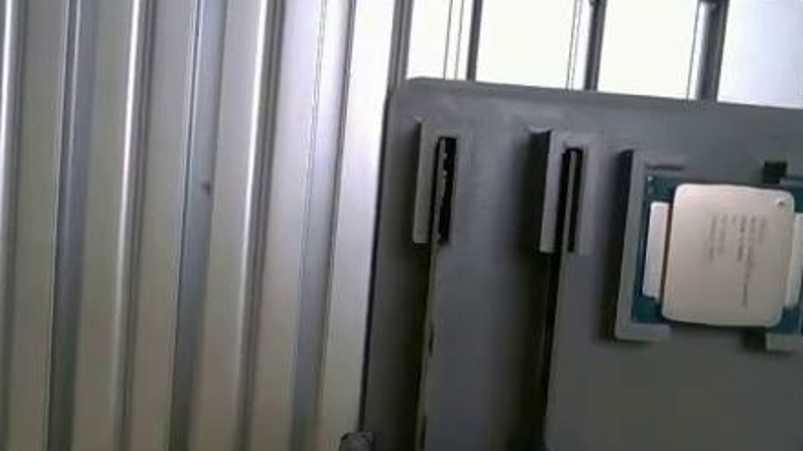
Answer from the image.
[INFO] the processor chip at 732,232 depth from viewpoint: 21.2 centimeters
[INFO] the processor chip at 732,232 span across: 3.8 centimeters
